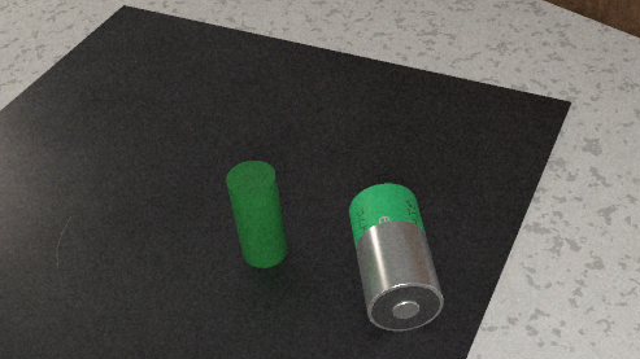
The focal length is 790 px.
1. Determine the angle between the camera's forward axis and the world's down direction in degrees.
46
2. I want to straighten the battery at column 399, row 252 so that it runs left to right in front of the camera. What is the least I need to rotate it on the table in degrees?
84
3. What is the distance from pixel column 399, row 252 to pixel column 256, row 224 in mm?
67
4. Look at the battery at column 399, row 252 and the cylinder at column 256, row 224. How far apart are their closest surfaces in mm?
32
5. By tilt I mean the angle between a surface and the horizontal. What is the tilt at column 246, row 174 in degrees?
0
